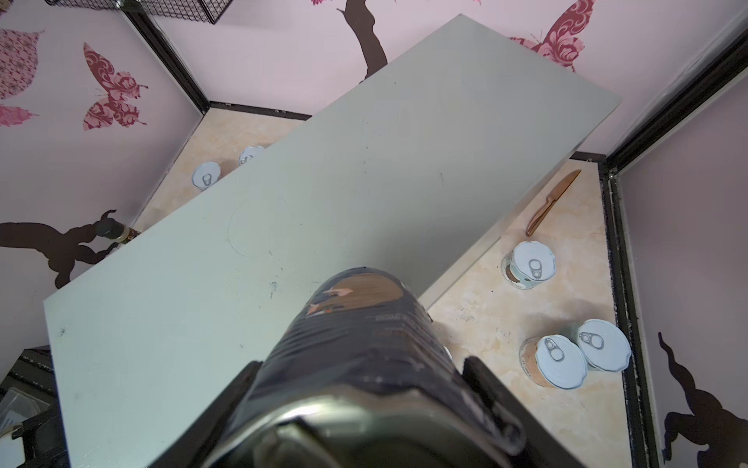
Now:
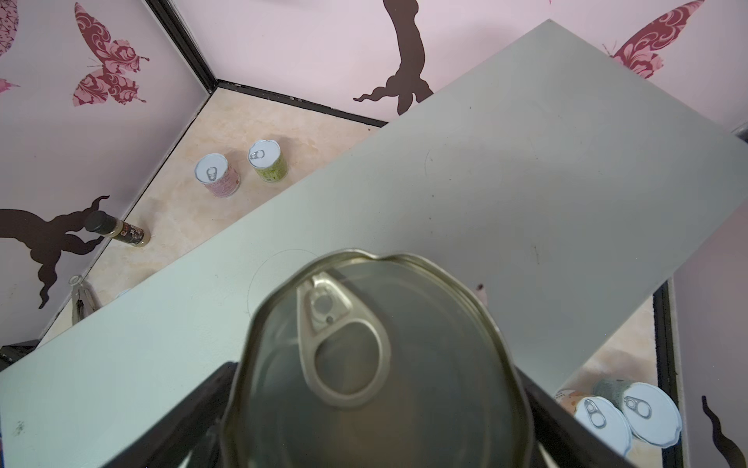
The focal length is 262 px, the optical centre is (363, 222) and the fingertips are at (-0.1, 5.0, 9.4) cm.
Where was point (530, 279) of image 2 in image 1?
[435, 197]
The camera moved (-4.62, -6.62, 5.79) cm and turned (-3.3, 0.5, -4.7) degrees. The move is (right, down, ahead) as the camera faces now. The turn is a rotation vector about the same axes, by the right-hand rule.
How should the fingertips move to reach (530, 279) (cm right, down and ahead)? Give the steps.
Same point in image 1: (435, 197)
Lens distortion: small
With the camera's turn undone = (435, 197) rotated by (3.3, -0.5, 4.7) degrees = (435, 188)
Parallax in x = 435 − 530 = -95 px
Pixels from centre = 435 − 363 = 72 px
Depth = (focal length × move right − pixels from centre × move ahead) ÷ parallax = (262 × (-4.62) − 72 × 5.79) ÷ (-95) = (-1210.44 − 416.88) ÷ (-95) = -1627.32 ÷ (-95) = 17.1 cm
Right of the camera ≈ 10.9 cm
Down from the camera ≈ 3.5 cm
Offset = (right, down, depth) − fingertips = (10.9, 3.5, 17.1) − (-0.1, 5.0, 9.4) = (11.0, -1.5, 7.7) cm
Between the fingers? no
